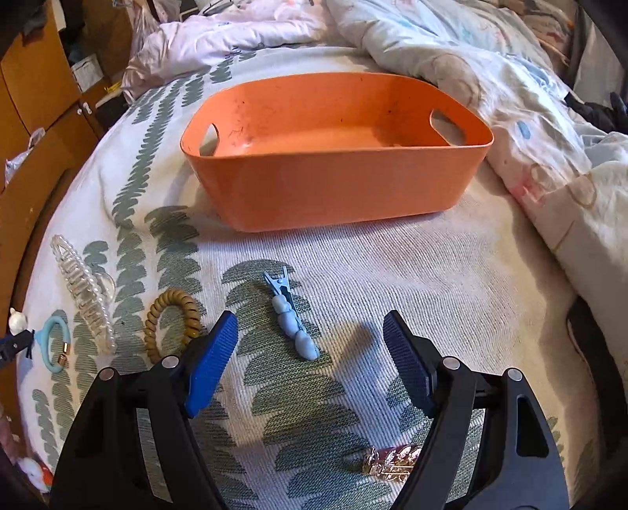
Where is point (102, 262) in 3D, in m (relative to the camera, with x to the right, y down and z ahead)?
(-0.218, 0.011, 0.186)

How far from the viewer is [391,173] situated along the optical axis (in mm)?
116

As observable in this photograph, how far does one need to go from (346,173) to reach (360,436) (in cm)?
12.9

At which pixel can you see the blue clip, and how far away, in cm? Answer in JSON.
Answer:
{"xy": [292, 318], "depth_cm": 11.9}

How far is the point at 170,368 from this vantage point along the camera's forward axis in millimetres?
68

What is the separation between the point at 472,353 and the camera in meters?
0.111

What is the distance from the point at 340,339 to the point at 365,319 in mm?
18

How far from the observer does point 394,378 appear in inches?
4.28

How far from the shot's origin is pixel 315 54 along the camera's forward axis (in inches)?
16.44

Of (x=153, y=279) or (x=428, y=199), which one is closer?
(x=428, y=199)

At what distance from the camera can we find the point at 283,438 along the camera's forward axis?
92mm

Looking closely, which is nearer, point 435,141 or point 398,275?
point 398,275

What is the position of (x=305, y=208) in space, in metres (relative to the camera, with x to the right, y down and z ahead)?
(-0.003, -0.025, 0.138)

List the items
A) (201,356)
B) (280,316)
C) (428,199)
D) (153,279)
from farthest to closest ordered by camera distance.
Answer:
1. (153,279)
2. (428,199)
3. (280,316)
4. (201,356)

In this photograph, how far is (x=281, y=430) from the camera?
94 millimetres

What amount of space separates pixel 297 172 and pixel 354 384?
0.108 meters

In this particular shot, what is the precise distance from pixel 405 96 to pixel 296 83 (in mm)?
108

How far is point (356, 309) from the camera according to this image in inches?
5.23
